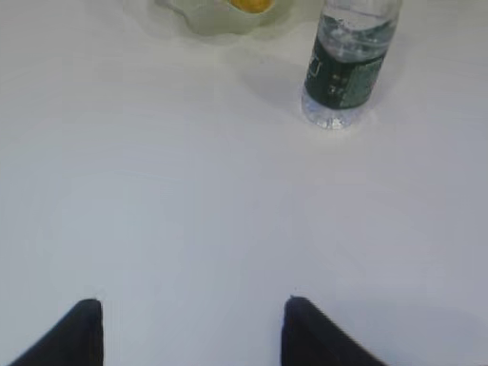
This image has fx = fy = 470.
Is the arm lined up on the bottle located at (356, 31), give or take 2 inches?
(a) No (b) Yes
(a)
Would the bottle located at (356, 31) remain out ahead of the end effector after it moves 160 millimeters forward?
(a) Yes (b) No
(a)
